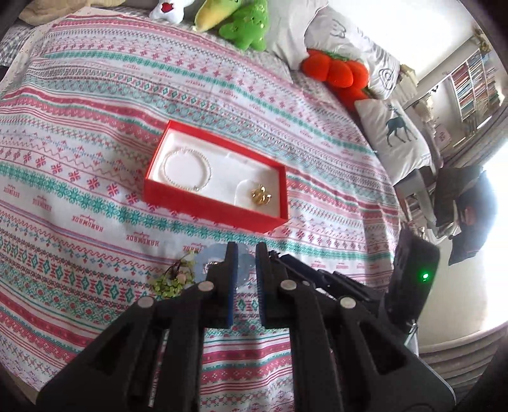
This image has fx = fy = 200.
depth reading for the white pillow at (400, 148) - 0.608 metres
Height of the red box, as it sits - 0.040 metres
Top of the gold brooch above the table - 0.034 metres
